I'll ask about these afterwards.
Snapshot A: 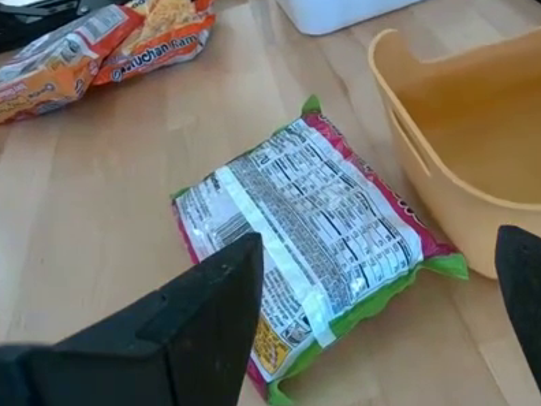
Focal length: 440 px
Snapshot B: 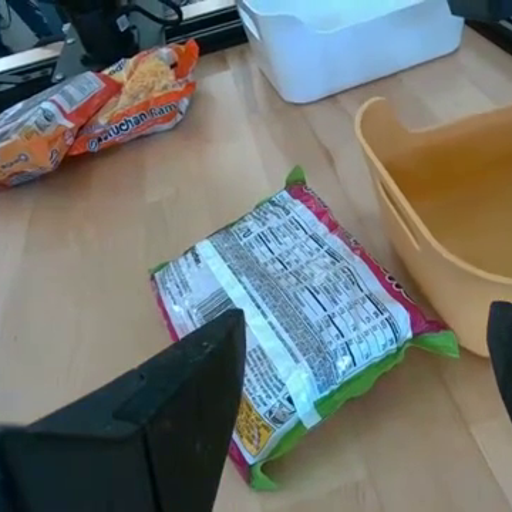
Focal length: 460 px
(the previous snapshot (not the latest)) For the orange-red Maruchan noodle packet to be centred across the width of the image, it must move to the right.
